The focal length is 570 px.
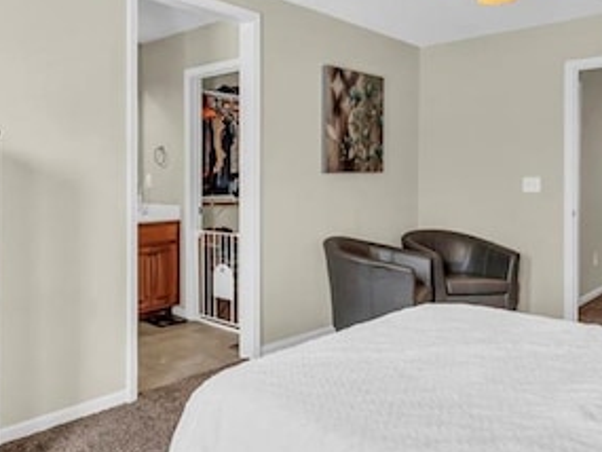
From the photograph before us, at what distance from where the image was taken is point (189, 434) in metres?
1.56

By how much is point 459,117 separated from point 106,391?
3.71 meters

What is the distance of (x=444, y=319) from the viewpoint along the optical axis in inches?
89.5

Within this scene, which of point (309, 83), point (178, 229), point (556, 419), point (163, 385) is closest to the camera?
point (556, 419)

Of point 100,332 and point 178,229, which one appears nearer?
point 100,332

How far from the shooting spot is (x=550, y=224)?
4.78 m

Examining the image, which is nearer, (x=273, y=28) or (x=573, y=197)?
(x=273, y=28)

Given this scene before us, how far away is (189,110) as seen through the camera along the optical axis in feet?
15.4

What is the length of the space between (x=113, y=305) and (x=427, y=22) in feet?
10.7

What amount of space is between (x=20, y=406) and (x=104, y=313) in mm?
578

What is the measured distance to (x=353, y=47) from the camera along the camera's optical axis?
4.50m

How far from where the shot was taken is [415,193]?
5.35m

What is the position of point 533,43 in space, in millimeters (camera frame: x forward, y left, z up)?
(4780, -1787, 1464)

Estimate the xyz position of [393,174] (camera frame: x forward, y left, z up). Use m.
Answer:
(5.07, -0.75, 0.46)

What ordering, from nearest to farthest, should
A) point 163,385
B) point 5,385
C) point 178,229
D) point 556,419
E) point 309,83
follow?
point 556,419 → point 5,385 → point 163,385 → point 309,83 → point 178,229

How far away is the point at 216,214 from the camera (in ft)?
16.2

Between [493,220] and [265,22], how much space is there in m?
2.57

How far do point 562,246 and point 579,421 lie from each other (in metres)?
3.55

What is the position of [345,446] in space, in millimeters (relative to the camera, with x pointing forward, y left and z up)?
(1285, -81, -464)

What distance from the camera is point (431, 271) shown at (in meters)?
3.80

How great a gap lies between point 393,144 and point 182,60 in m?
1.94

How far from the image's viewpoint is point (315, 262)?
4.26m

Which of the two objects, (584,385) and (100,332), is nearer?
(584,385)
